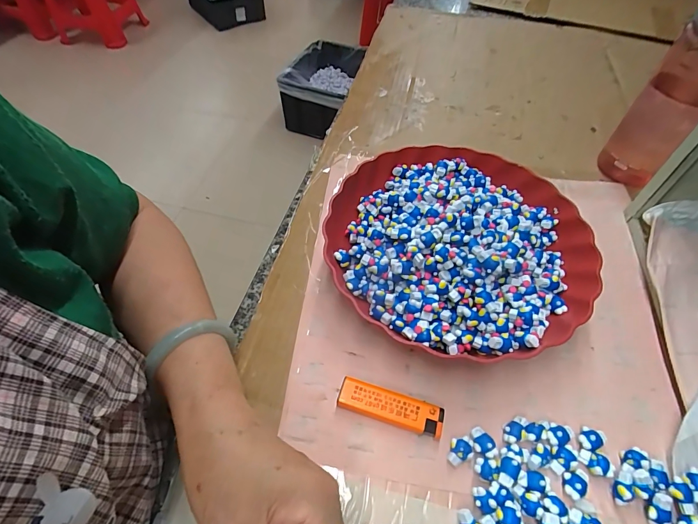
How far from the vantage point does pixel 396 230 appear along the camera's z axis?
33.9cm

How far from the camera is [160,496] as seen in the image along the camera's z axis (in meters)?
0.261

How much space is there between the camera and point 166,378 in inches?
9.09

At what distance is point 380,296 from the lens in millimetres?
315

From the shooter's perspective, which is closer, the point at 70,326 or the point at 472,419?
the point at 70,326

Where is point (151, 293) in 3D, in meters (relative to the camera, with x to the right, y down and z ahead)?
(-0.146, 0.023, 0.274)

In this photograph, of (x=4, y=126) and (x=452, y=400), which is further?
(x=452, y=400)

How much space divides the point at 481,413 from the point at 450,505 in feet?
0.230

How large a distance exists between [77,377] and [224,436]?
0.078 metres

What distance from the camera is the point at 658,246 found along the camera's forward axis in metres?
0.367

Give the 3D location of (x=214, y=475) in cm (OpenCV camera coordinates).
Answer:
(-6.8, 10.9, 18.7)

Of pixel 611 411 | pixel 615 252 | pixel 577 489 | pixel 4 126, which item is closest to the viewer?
pixel 4 126

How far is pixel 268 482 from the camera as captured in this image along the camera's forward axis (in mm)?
186

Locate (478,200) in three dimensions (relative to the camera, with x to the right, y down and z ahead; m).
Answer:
(0.126, -0.059, 0.359)

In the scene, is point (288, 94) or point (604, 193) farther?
point (288, 94)

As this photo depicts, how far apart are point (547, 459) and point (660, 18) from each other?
3.500 ft

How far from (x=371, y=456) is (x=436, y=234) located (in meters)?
0.183

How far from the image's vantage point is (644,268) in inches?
14.27

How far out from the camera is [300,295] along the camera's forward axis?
1.162 feet

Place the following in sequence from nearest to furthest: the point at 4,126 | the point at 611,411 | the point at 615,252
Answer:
the point at 4,126 < the point at 611,411 < the point at 615,252

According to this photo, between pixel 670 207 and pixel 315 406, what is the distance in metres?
0.413

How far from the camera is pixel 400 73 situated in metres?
0.635

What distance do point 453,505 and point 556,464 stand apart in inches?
3.18
